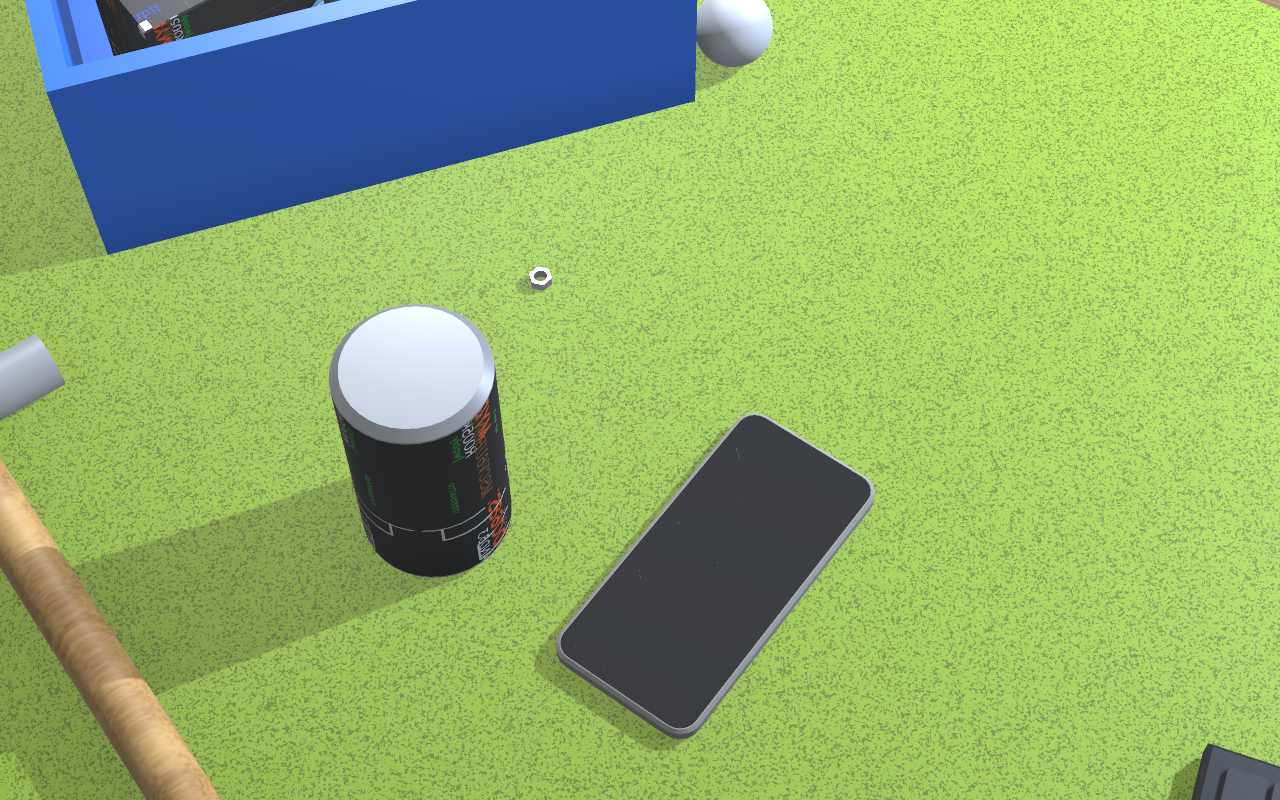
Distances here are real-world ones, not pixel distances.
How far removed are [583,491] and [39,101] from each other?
0.36m

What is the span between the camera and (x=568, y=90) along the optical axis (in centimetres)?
102.4

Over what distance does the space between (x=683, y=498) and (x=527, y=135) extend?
8.68 inches

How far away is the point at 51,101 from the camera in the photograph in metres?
0.92

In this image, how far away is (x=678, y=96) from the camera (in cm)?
105.6

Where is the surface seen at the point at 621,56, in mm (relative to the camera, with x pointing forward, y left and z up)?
(1016, 9, 166)

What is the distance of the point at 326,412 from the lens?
0.97 metres

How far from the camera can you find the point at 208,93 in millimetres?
946

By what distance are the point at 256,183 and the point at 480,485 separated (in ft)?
0.75

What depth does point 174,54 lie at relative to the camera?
0.92 m

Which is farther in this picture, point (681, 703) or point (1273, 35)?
point (1273, 35)

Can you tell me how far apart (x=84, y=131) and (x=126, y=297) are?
0.308ft

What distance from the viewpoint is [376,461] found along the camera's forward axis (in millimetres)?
838

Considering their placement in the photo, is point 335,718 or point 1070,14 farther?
point 1070,14

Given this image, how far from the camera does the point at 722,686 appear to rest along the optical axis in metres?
0.88

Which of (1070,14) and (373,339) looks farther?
(1070,14)

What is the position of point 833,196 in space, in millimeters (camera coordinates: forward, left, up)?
(1030, -95, 100)
